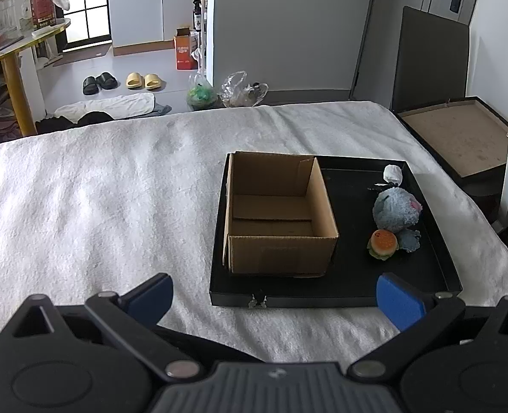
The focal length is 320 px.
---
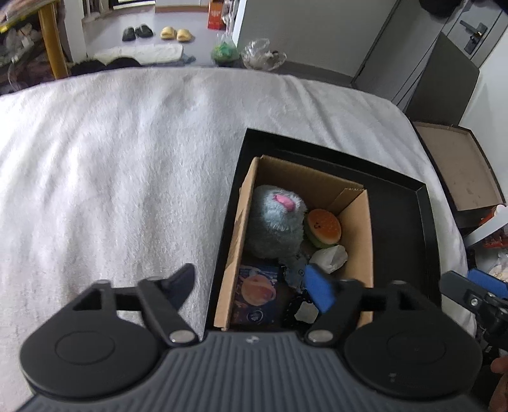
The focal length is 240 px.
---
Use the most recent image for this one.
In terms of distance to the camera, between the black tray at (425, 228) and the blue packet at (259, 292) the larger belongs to the black tray.
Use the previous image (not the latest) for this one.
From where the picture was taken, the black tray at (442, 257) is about four hundred seventy-four millimetres away.
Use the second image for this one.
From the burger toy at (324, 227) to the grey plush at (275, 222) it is one hundred two millimetres.
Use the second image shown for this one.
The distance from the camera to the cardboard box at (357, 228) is two hundred sixty-nine millimetres.
